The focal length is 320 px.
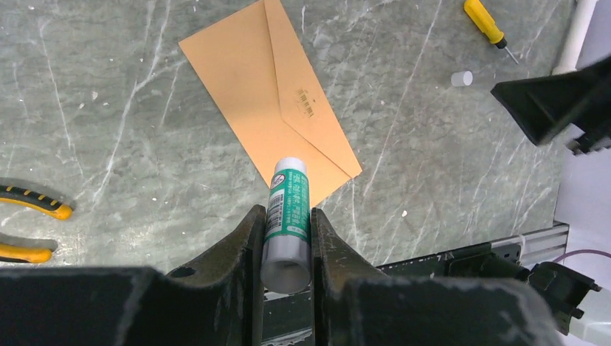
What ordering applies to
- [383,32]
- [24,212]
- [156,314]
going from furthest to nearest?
[383,32] → [24,212] → [156,314]

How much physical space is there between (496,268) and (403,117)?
0.31 metres

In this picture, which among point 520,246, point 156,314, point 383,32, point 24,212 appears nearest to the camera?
point 156,314

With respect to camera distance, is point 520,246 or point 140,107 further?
point 520,246

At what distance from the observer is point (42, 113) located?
25.2cm

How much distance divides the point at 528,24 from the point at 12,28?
661 mm

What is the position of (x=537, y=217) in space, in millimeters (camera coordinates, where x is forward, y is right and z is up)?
(627, 461, -88)

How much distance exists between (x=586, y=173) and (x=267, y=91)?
70.3cm

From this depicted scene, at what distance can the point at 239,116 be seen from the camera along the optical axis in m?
0.32

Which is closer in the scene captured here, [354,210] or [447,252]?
[354,210]

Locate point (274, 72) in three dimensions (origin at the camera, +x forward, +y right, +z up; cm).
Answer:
(33.0, -3.2, 10.4)

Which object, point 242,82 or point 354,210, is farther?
point 354,210

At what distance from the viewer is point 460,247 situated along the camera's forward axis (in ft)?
1.74

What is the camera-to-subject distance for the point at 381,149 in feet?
1.37

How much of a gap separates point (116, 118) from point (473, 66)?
47.2 cm

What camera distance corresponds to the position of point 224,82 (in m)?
0.31

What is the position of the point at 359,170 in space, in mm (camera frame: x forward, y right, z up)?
(398, 67, 3)

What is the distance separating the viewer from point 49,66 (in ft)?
0.82

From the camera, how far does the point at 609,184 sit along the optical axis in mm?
625

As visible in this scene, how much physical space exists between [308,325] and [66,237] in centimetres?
28.5

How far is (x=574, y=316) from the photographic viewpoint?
40.7 cm

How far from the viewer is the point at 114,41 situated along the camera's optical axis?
0.27 metres

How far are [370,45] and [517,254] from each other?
49.5 centimetres
